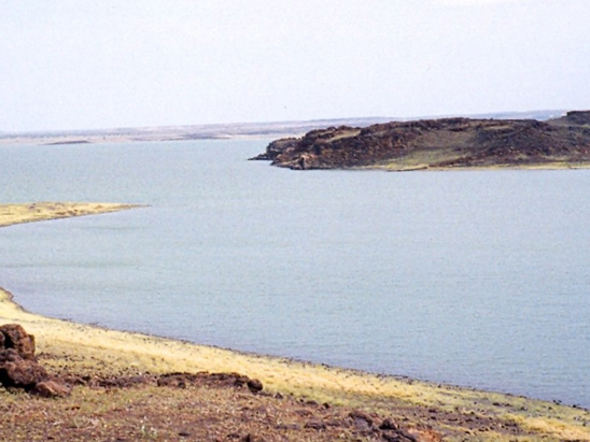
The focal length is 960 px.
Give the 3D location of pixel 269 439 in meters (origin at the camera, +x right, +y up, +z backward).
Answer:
(-0.35, -2.95, -13.11)

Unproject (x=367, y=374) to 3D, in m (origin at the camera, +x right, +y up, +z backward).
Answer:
(1.49, -3.17, -20.03)

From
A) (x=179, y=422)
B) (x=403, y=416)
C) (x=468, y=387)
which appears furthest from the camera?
(x=468, y=387)

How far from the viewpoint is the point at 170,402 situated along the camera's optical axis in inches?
586

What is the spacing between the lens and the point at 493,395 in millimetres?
18478

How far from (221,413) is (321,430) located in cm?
159

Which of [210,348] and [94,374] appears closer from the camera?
[94,374]

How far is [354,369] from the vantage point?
20665mm

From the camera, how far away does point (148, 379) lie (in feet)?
55.9

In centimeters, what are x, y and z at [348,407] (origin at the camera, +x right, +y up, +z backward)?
(91, -318, -1665)

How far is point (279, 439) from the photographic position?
1317 cm

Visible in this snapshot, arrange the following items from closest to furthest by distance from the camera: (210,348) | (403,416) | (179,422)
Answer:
(179,422) → (403,416) → (210,348)

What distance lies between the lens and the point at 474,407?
17.4 m

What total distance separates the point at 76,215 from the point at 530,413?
166 feet

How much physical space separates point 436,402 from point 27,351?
7.46 metres

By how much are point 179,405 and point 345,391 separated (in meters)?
4.34

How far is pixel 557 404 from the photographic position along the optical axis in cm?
1773

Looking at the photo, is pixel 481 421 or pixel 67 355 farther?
pixel 67 355

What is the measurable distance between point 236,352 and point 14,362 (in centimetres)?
749

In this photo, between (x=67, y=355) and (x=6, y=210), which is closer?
(x=67, y=355)

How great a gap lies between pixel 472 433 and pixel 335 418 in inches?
91.8

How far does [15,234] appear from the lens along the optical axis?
52.2m

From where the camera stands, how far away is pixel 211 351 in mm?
22330
